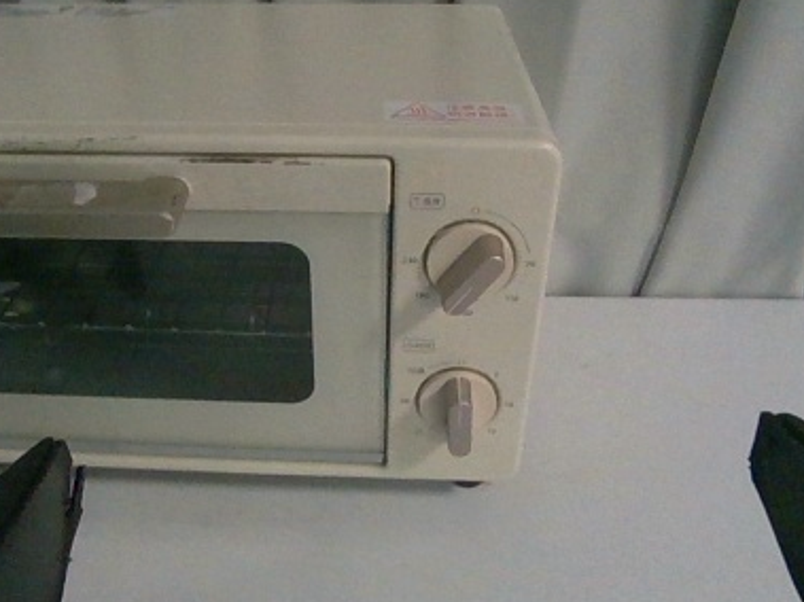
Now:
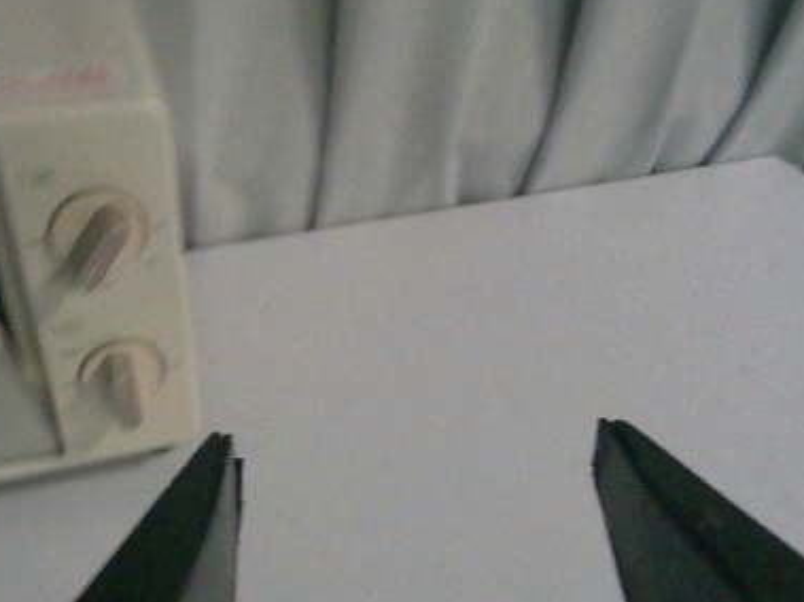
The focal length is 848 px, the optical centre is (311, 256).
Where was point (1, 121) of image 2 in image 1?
[408, 144]
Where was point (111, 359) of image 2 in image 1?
[453, 384]
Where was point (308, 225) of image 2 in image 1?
[635, 292]
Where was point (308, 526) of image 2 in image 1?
[613, 597]
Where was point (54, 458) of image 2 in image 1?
[375, 467]
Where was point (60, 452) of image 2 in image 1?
[382, 463]
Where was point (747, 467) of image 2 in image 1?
out of view
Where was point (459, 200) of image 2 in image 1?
out of view
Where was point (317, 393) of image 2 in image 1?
[632, 463]
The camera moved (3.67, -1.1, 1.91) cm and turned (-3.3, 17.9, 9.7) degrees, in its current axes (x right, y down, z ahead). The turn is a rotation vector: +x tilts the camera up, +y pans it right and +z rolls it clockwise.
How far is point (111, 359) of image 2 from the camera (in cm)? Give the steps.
In image 1: (453, 384)
Lens distortion: small
Corrected for the turn = (453, 384) rotated by (3.3, -17.9, -9.7) degrees = (202, 331)
Disparity in x = 202 - 111 = 91 px
Pixels from centre = 202 - 311 = -109 px
Depth = (focal length × move right - pixels from centre × move ahead) / disparity = (848 × 3.67 - (-109) × 1.91) / 91 = (3112.16 - (-208.19)) / 91 = 3320.35 / 91 = 36.5 cm
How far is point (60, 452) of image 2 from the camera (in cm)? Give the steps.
In image 1: (382, 463)
Lens distortion: small
Corrected for the turn = (382, 463) rotated by (3.3, -17.9, -9.7) degrees = (146, 422)
Disparity in x = 146 - 60 = 86 px
Pixels from centre = 146 - 311 = -165 px
Depth = (focal length × move right - pixels from centre × move ahead) / disparity = (848 × 3.67 - (-165) × 1.91) / 86 = (3112.16 - (-315.15)) / 86 = 3427.31 / 86 = 39.9 cm
